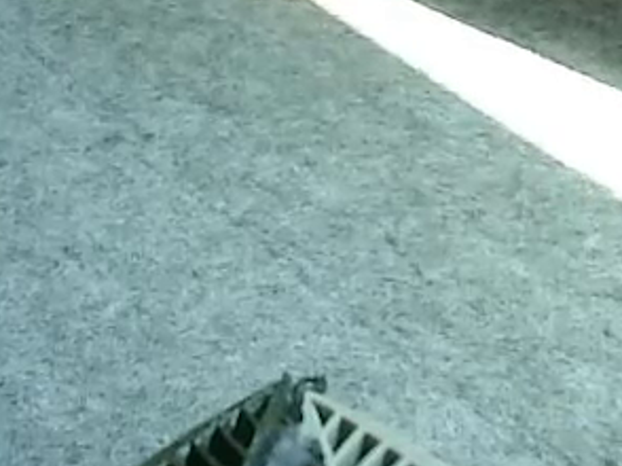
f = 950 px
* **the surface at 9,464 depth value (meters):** 0.236
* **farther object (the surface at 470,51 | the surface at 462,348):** surface at 470,51
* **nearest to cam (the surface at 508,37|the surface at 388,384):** surface at 388,384
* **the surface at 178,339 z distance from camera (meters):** 0.269
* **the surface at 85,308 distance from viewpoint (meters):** 0.277
